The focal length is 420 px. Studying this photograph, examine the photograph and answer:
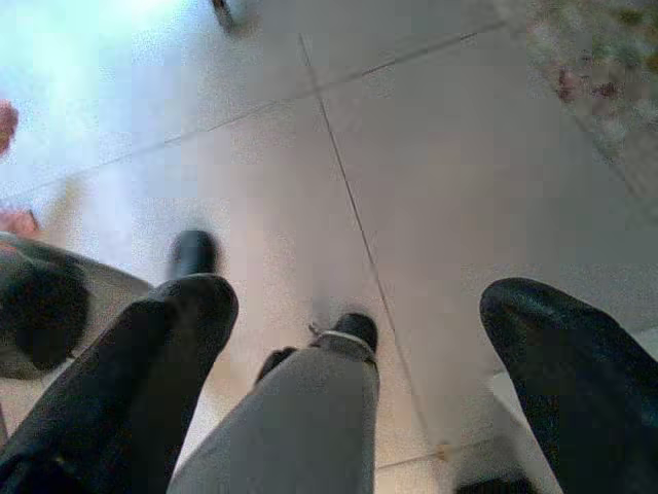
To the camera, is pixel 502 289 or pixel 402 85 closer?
pixel 502 289

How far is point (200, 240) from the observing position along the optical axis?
2.092ft

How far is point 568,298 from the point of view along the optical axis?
82mm

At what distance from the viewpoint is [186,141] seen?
25.72 inches

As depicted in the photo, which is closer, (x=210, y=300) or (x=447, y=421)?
(x=210, y=300)

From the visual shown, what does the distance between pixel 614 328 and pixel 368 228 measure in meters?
0.549

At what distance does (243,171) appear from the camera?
641mm

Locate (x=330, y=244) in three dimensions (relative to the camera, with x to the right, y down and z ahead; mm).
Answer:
(0, 1, 624)

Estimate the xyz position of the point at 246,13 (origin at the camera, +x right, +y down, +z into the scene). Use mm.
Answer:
(-132, -360, 646)

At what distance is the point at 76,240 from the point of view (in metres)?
0.668

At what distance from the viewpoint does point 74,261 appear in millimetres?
308

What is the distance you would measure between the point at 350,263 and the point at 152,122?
0.387 metres

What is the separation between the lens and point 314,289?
62.5 centimetres

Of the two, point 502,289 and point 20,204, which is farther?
point 20,204

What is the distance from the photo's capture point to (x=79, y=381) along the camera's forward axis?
2.41 inches

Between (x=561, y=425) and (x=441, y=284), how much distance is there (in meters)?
0.546

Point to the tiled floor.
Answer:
(432,174)

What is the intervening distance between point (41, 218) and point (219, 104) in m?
0.348
